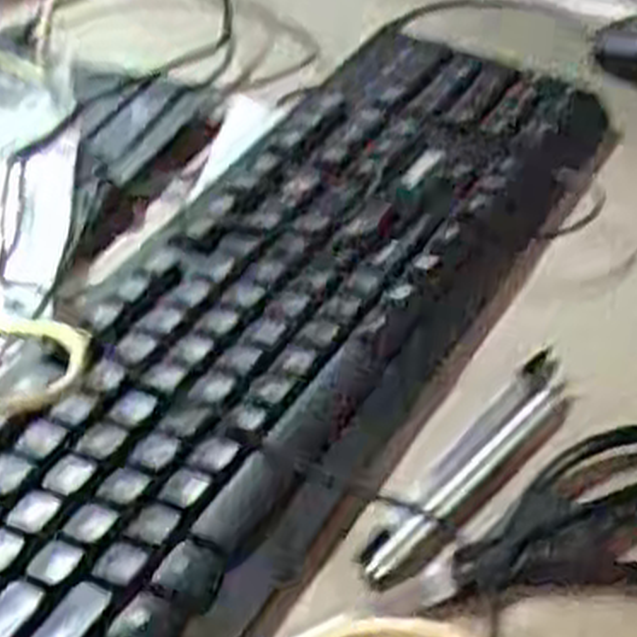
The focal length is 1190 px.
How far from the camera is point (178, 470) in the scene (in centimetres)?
42.1

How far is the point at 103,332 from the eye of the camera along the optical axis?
0.478 meters

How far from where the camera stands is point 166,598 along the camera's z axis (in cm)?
37.8

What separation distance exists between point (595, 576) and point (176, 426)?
160mm

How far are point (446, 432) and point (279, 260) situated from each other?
110mm

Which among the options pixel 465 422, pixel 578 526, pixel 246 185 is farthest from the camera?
pixel 246 185

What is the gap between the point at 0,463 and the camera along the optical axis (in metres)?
0.424

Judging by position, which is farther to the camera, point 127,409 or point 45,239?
point 45,239

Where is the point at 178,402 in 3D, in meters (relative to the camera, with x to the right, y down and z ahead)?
(-0.052, 0.032, 0.448)

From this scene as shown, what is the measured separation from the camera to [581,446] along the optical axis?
1.468 feet

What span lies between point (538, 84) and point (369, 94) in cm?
8.8

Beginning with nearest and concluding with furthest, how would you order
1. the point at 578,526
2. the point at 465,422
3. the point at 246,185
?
the point at 578,526
the point at 465,422
the point at 246,185

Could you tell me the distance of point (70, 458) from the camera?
0.423 meters

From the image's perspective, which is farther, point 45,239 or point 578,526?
point 45,239

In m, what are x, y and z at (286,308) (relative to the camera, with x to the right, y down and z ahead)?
(-0.013, -0.004, 0.491)

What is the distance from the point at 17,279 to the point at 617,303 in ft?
0.867

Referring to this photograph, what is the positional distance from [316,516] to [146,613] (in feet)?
0.247

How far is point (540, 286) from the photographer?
0.535 m

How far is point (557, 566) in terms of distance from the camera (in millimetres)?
403

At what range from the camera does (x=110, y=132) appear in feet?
2.076

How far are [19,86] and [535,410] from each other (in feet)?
1.171

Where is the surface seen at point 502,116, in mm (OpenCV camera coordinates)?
(92, -99, 600)

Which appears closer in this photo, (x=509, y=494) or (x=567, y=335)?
(x=509, y=494)
